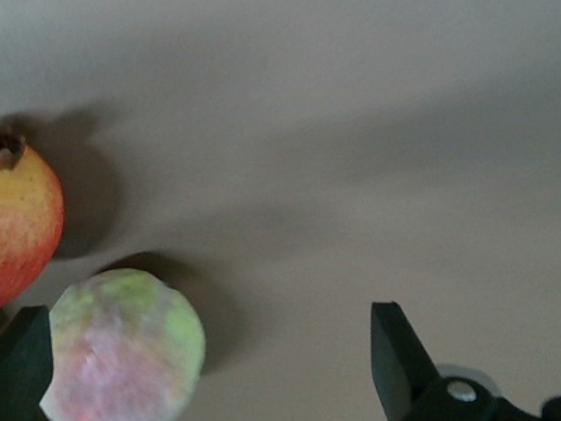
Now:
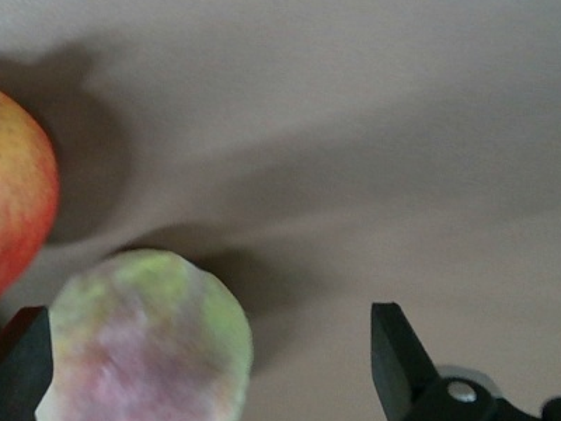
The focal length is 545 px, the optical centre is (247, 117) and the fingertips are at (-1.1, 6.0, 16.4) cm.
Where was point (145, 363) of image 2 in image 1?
[117, 356]
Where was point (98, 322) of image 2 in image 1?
[86, 323]
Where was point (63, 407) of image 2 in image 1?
[56, 384]
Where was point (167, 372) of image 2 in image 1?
[133, 364]
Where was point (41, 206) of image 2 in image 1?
[50, 235]
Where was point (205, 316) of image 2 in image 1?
[167, 324]
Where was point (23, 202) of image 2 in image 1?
[37, 233]
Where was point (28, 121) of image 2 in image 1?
[45, 170]
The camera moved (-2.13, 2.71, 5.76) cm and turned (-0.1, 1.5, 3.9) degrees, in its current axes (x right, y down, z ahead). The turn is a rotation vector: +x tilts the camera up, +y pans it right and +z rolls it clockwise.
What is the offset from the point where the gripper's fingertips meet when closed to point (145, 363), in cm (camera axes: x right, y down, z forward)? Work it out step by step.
Match in image 1: (117, 356)
Lens distortion: small
With the camera's turn undone = (117, 356) rotated by (0.1, -1.5, -3.9) degrees = (119, 365)
Shift in x = 119 - 145 = -26 px
Pixels from centre = 119 - 247 = -128 px
Depth = (focal length × move right - pixels from centre × move ahead) / shift = (545 × (-2.13) - (-128) × 5.76) / (-26) = (-1160.85 - (-737.28)) / (-26) = -423.57 / (-26) = 16.3 cm
Right of the camera = (x - centre x) × depth / focal length = (145 - 247) × 16.3 / 545 = -3.1 cm
Down from the camera = (y - centre y) × depth / focal length = (363 - 117) × 16.3 / 545 = 7.4 cm
From the fingertips = (right, down, depth) - fingertips = (-3.1, 7.4, 16.3) - (-1.1, 6.0, 16.4) = (-2.0, 1.4, -0.1) cm
Between the fingers? maybe
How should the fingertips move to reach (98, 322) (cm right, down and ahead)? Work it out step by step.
Match in image 1: (86, 323)
Lens distortion: small
With the camera's turn undone = (86, 323) rotated by (0.1, -1.5, -3.9) degrees = (85, 335)
Shift in x = 85 - 98 = -13 px
Pixels from centre = 85 - 247 = -162 px
Depth = (focal length × move right - pixels from centre × move ahead) / shift = (545 × (-2.13) - (-162) × 5.76) / (-13) = (-1160.85 - (-933.12)) / (-13) = -227.73 / (-13) = 17.5 cm
Right of the camera = (x - centre x) × depth / focal length = (98 - 247) × 17.5 / 545 = -4.8 cm
Down from the camera = (y - centre y) × depth / focal length = (322 - 117) × 17.5 / 545 = 6.6 cm
From the fingertips = (right, down, depth) - fingertips = (-4.8, 6.6, 17.5) - (-1.1, 6.0, 16.4) = (-3.7, 0.6, 1.1) cm
Between the fingers? maybe
